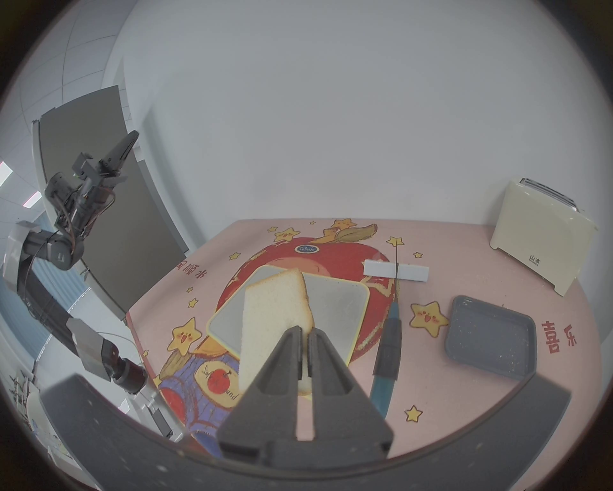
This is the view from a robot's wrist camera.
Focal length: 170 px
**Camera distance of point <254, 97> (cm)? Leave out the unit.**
42.0

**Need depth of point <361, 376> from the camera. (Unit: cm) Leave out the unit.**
17.7

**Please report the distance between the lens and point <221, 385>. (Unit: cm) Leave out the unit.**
19.5

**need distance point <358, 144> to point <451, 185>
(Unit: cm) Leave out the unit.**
26.1

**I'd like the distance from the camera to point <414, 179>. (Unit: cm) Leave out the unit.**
35.8

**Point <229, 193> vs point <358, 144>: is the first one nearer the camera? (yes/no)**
no

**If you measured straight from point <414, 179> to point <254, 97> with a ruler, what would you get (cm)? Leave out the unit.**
55.2

